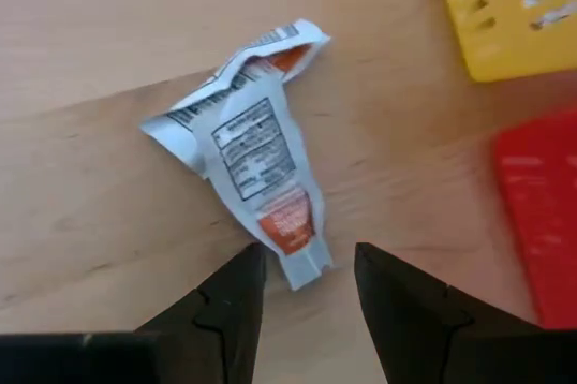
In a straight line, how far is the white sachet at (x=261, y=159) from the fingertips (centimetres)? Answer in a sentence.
The distance from the fingertips to the white sachet at (x=261, y=159) is 3.3 cm.
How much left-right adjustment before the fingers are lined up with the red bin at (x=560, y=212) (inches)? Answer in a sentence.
Measured sideways from the fingers, the position of the red bin at (x=560, y=212) is 3.2 in right.
